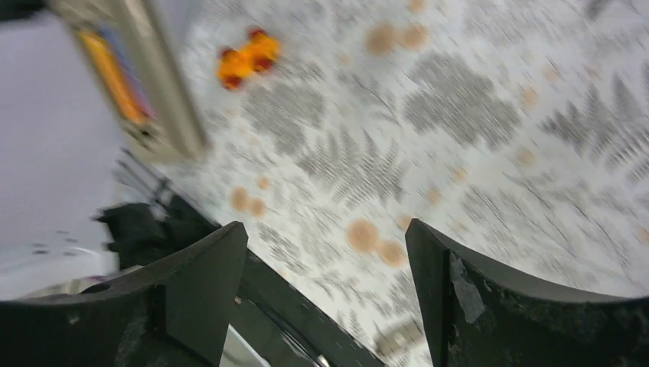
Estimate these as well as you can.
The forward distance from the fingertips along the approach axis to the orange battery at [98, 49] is 6.0 centimeters.
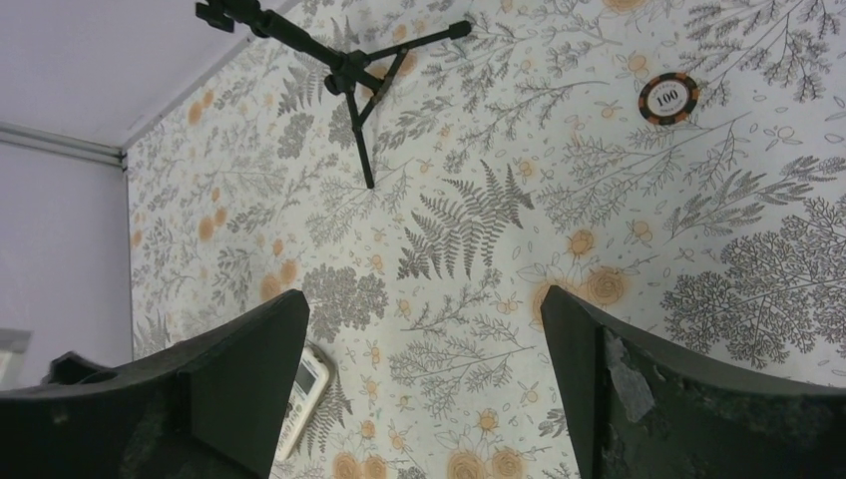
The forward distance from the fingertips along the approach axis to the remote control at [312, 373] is 11.1 centimeters.
